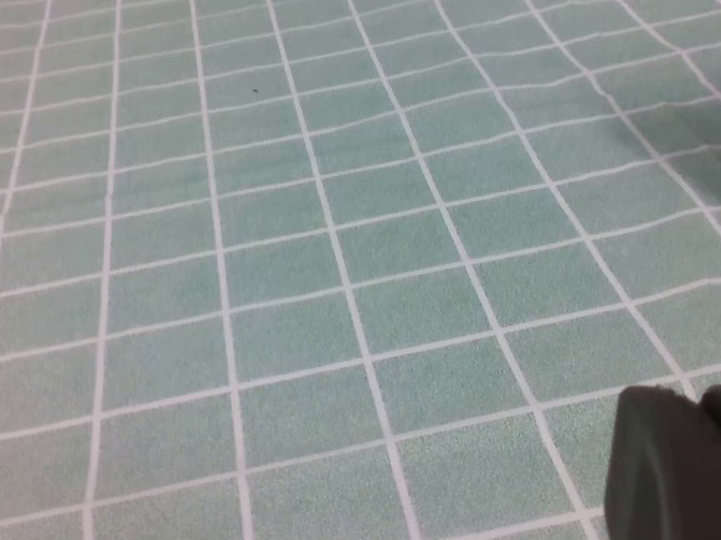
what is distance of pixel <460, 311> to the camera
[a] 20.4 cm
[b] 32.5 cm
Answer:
[b]
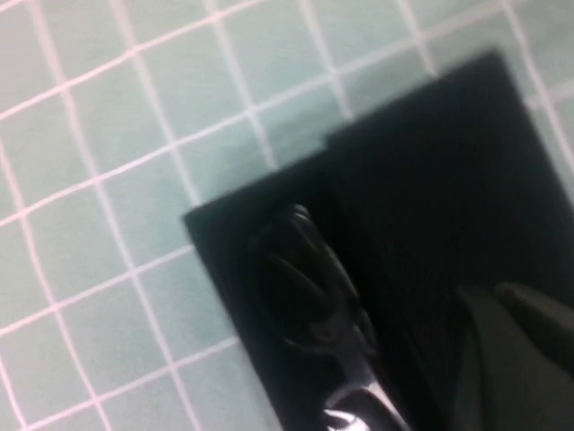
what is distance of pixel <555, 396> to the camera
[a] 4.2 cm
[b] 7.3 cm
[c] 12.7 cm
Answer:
[b]
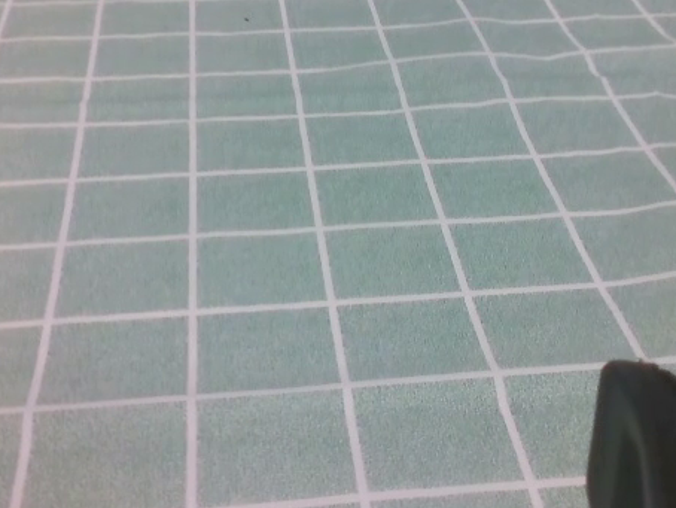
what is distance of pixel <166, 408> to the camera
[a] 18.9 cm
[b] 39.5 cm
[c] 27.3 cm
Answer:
[c]
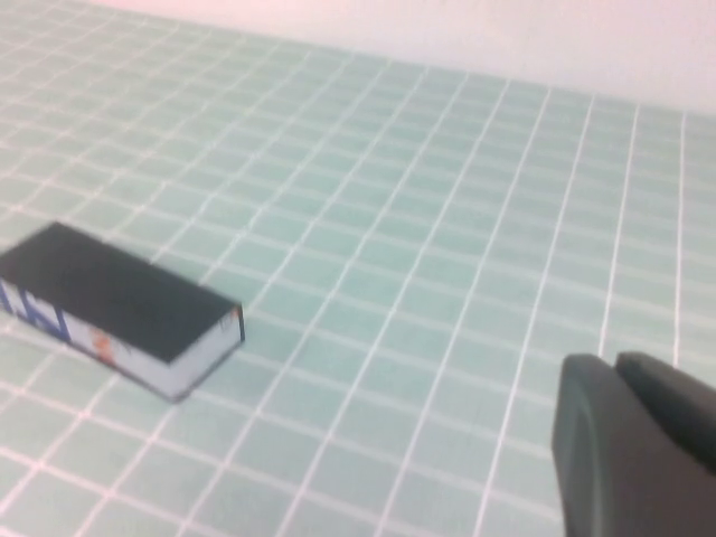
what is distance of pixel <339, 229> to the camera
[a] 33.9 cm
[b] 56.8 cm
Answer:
[b]
